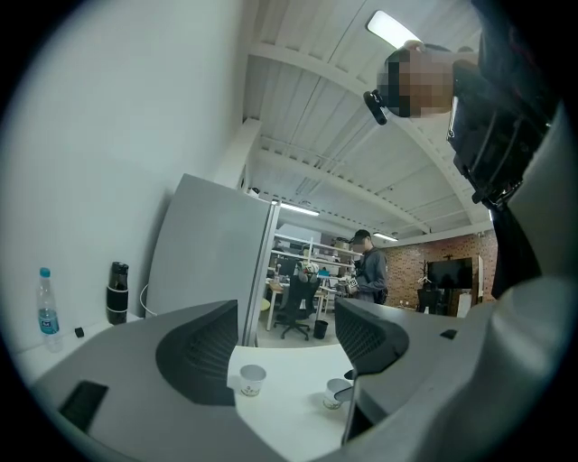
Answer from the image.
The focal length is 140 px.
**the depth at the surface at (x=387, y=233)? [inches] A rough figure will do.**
Depth: 166 in.

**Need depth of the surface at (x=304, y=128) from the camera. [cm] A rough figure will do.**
It's about 164 cm away.

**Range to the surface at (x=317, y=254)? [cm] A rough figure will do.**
Its depth is about 394 cm.

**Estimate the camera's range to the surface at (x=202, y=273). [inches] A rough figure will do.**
About 22 in from the camera.

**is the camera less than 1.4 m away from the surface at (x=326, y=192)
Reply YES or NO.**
NO

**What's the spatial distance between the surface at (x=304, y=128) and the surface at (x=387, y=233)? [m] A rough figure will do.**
~4.45 m

